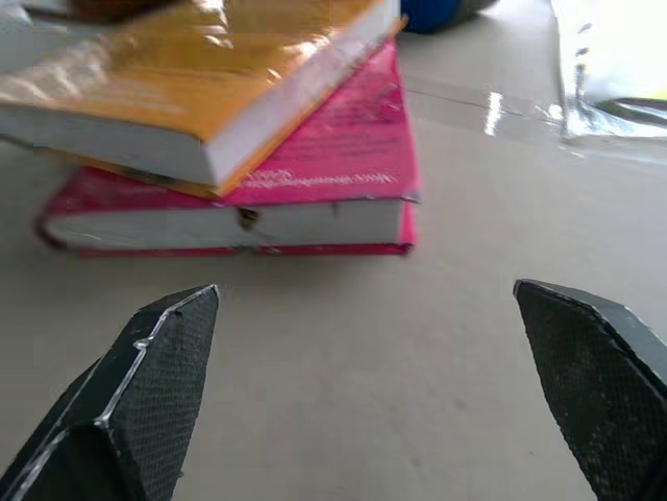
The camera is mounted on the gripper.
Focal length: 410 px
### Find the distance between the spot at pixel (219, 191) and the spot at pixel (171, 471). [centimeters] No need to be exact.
Roughly 12 centimeters.

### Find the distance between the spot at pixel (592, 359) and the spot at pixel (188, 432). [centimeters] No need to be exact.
Roughly 7 centimeters.

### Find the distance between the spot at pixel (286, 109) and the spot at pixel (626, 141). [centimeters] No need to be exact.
Roughly 19 centimeters.

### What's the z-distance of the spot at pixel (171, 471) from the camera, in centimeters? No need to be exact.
Roughly 7 centimeters.

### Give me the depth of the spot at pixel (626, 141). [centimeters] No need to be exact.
Roughly 22 centimeters.

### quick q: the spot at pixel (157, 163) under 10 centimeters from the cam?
No.

